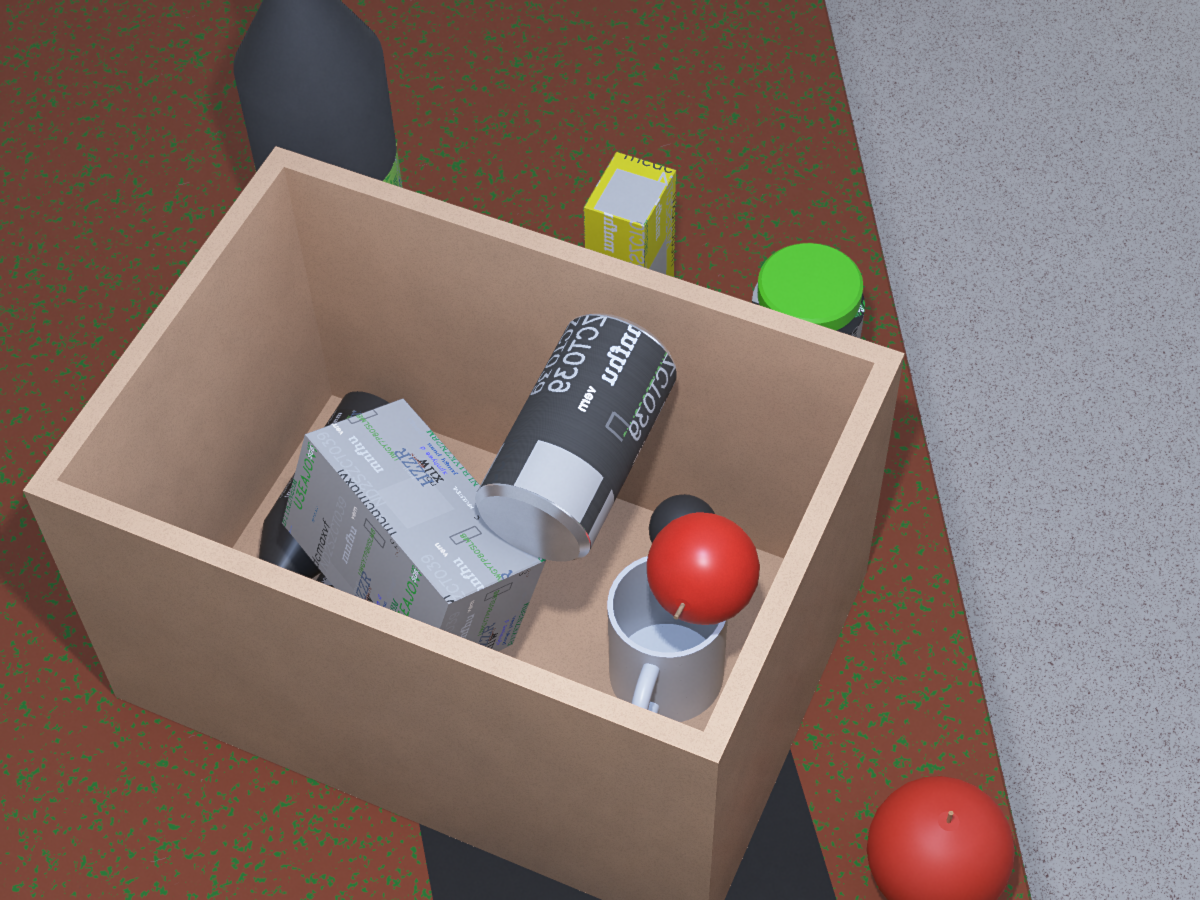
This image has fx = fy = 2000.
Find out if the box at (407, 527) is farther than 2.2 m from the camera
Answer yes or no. no
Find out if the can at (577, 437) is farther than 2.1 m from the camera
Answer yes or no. no
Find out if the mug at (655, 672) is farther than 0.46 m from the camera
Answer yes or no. yes
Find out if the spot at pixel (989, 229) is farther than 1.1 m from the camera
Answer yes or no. yes
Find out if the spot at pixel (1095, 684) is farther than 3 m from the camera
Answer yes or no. no
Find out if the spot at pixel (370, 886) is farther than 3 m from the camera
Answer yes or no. no
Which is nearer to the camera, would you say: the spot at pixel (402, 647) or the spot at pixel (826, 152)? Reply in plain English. Measured from the camera, the closer of the spot at pixel (402, 647) and the spot at pixel (826, 152) is the spot at pixel (402, 647).
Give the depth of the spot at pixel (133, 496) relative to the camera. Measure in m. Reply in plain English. The spot at pixel (133, 496) has a depth from the camera of 1.104 m.
